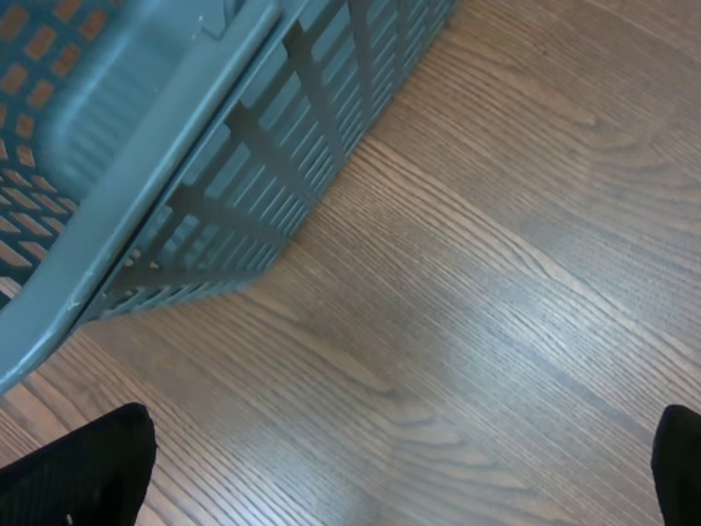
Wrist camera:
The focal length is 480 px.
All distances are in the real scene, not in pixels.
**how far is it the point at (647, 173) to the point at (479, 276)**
16.6 cm

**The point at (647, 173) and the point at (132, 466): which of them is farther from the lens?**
the point at (647, 173)

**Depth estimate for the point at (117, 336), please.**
43.0 cm

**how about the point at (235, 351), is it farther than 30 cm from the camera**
yep

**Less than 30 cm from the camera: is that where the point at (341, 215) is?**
nope

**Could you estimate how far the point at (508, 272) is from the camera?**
38.2 cm

